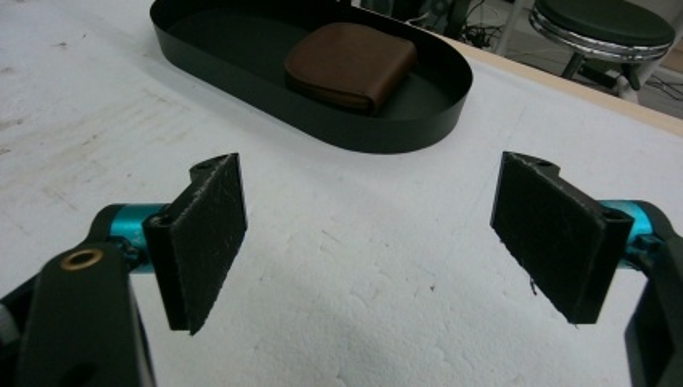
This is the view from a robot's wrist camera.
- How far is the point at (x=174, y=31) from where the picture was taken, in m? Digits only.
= 0.343
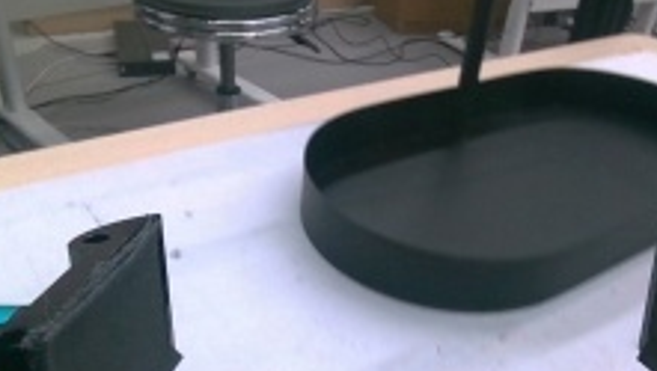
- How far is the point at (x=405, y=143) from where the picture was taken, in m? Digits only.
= 0.404
